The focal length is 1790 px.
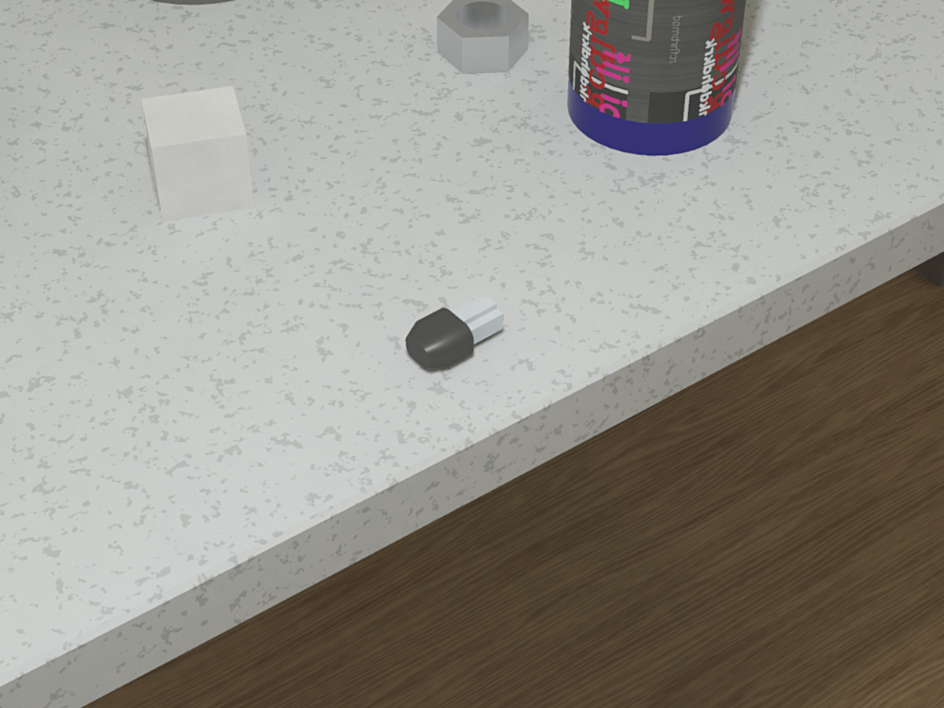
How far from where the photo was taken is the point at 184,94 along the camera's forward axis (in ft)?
2.13

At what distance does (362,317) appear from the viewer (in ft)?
2.00

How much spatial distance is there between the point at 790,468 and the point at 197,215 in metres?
1.20

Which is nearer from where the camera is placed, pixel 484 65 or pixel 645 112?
pixel 645 112

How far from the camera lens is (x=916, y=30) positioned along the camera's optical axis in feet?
2.43

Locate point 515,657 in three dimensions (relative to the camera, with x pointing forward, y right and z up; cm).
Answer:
(159.2, 3.9, -26.9)

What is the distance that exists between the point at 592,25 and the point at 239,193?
0.14 meters

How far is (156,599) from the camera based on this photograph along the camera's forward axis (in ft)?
1.71

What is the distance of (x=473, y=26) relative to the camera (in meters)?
0.73

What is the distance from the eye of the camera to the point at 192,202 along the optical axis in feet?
2.12

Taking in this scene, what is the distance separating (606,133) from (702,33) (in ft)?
0.18

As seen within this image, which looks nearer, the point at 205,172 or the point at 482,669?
the point at 205,172

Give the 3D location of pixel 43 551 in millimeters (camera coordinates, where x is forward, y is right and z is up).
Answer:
(532, -127, -59)

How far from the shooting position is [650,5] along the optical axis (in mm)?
634

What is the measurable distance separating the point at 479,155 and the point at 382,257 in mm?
70

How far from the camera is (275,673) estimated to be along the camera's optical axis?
5.179ft

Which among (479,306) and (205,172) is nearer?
(479,306)
